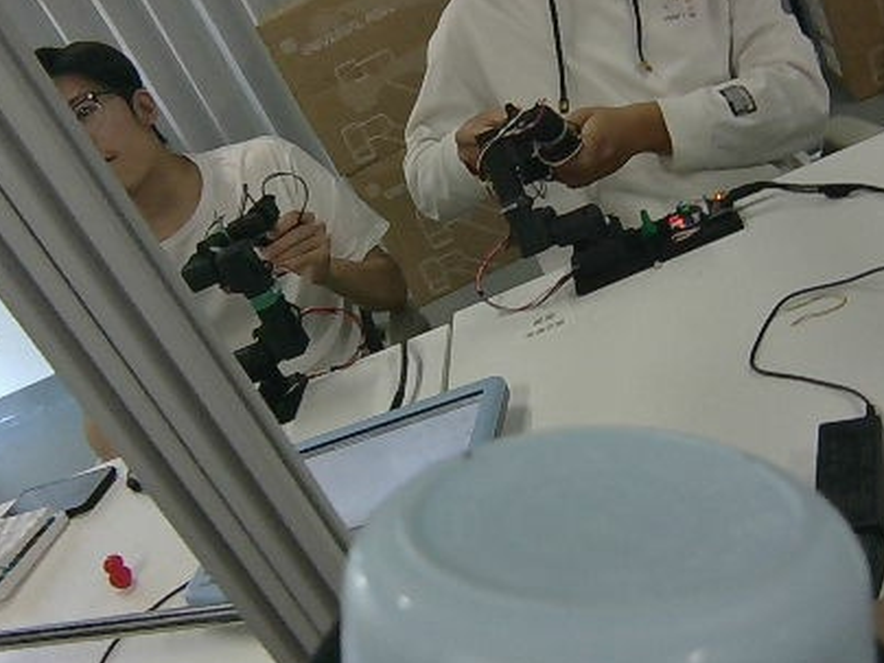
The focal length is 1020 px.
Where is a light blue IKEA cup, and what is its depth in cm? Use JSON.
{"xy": [613, 611], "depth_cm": 10.3}
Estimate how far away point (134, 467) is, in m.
0.460
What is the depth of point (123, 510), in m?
1.169
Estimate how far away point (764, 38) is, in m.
1.472
